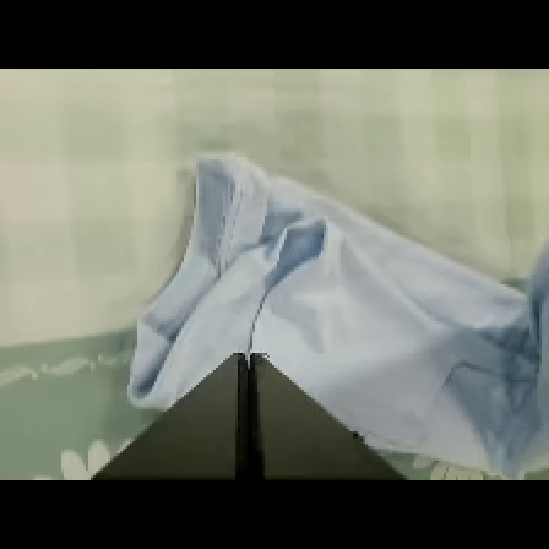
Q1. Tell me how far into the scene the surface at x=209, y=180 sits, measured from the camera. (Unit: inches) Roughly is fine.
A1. 16 in or so.

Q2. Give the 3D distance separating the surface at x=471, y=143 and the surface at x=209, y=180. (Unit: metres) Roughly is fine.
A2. Around 0.26 m.

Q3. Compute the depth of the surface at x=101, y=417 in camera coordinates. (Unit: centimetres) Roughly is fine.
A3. 38 cm.

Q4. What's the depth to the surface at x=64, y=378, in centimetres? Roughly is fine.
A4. It's roughly 37 cm from the lens.

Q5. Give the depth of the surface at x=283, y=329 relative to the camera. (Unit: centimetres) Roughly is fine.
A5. 43 cm or so.

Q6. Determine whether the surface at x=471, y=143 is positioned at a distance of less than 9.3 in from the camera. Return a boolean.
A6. False

